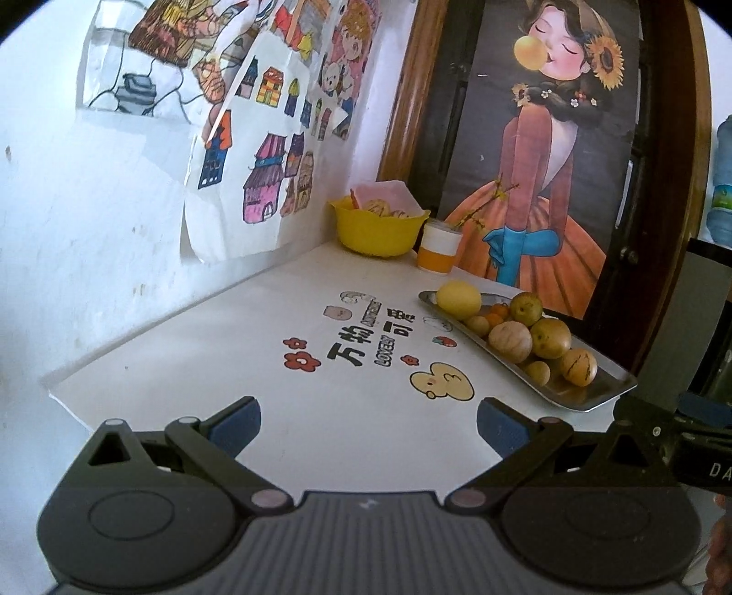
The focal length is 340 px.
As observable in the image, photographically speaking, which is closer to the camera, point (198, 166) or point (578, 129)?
point (198, 166)

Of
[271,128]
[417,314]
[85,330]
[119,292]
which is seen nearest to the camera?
[85,330]

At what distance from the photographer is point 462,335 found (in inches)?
16.20

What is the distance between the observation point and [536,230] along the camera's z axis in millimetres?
940

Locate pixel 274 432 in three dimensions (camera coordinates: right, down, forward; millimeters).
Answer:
(-57, 70, 191)

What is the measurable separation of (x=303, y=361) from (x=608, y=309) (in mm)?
1122

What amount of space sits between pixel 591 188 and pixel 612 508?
3.742 ft

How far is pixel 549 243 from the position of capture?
944 millimetres

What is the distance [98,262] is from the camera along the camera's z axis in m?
0.179

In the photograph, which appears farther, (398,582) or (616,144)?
(616,144)

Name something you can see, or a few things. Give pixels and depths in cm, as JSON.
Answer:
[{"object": "yellow bowl", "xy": [380, 229], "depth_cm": 63.0}, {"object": "table", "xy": [229, 357], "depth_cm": 25.0}, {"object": "white-and-orange cup", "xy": [439, 250], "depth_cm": 66.6}, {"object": "yellow lemon", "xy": [459, 300], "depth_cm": 43.1}, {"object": "steel tray", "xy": [590, 397], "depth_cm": 29.5}]

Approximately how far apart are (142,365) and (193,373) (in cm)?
4.0

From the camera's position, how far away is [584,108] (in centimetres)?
76.6

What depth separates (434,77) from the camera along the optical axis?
2.744 ft

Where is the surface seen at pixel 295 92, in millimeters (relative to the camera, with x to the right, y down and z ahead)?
(-91, -280, 348)

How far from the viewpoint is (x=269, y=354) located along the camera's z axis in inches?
10.67

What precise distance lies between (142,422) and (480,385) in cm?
27.8

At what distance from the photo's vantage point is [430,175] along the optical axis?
0.951 metres
